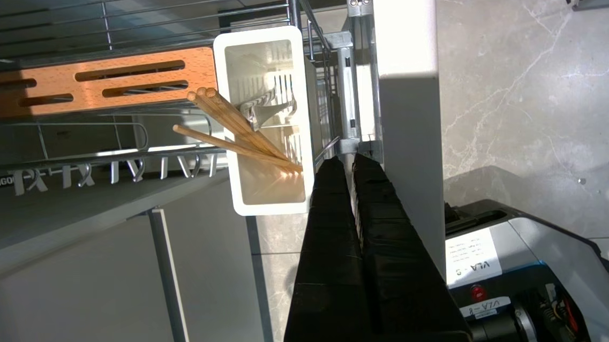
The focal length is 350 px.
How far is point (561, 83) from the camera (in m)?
0.77
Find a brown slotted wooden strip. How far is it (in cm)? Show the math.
Location: (95, 84)
Edges: (91, 61), (97, 109)
Size in the image = √((97 - 91)² + (109 - 61)²) = 48 px
Real size ≈ 4.8 cm
Depth = focal length × real size / size in the image = 350 × 4.8 / 48 = 35.0 cm
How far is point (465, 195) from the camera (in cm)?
83.1
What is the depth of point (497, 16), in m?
0.75
